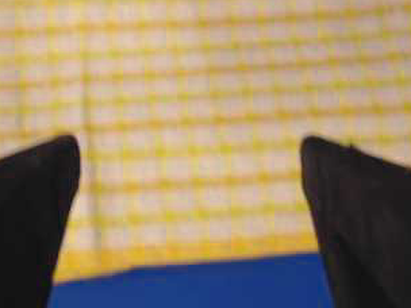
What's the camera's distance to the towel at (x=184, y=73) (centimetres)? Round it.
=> Approximately 39 cm.
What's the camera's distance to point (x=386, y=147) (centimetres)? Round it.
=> Approximately 37 cm.
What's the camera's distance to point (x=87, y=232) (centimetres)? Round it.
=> Approximately 35 cm.
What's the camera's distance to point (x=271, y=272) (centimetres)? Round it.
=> Approximately 35 cm.
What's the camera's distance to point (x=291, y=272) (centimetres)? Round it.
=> Approximately 35 cm.
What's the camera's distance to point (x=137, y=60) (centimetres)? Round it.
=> Approximately 39 cm.
